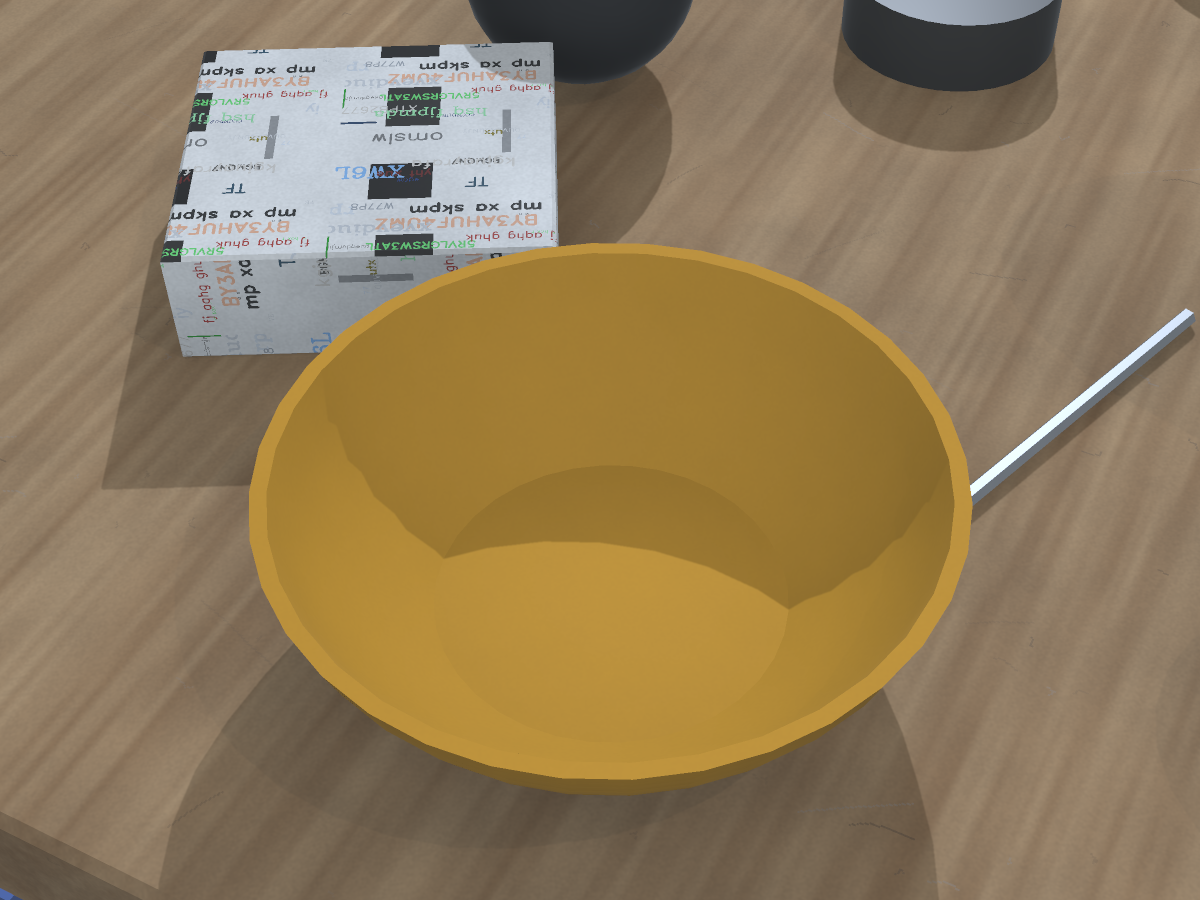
further back: the bowl @ column 610, row 516 or pixel column 391, row 94: Pixel column 391, row 94.
the box @ column 351, row 184 / pixel column 1123, row 692 distance: 18.5 cm.
the box @ column 351, row 184 camera depth: 38.7 cm.
dist pixel column 391, row 94 to the bowl @ column 610, row 516: 11.7 cm.
depth to pixel column 115, row 716: 32.8 cm.
pixel column 165, row 188–pixel column 777, row 675 distance: 19.8 cm.
estimated depth of pixel column 983, row 612: 34.2 cm.
